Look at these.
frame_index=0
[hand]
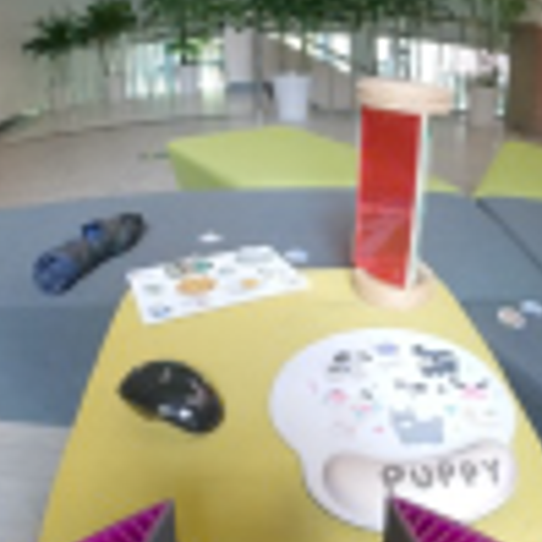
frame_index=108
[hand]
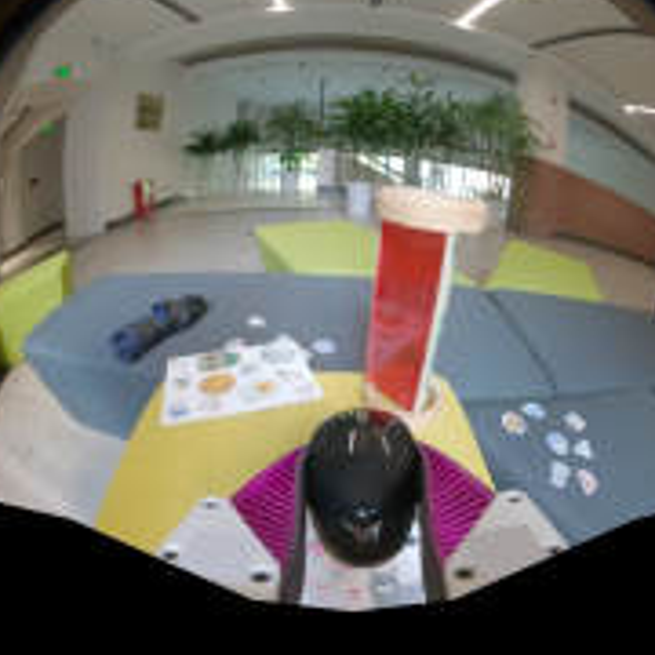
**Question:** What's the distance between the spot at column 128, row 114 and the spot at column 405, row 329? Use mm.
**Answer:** 5530mm

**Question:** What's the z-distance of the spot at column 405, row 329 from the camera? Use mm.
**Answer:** 308mm

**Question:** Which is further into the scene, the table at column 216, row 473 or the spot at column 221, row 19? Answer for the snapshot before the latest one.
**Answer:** the spot at column 221, row 19

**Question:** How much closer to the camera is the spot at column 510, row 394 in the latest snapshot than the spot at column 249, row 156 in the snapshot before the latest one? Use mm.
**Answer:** 891mm

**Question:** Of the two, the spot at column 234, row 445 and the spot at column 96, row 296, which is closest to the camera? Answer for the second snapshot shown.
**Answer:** the spot at column 234, row 445

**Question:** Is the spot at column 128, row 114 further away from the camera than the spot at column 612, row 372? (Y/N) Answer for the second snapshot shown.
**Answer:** Y

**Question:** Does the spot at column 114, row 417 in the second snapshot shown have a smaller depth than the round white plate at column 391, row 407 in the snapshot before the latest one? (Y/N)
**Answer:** N

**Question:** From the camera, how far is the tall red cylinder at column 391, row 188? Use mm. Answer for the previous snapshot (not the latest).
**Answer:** 504mm

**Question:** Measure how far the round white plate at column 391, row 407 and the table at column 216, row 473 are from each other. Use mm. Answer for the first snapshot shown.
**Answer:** 161mm

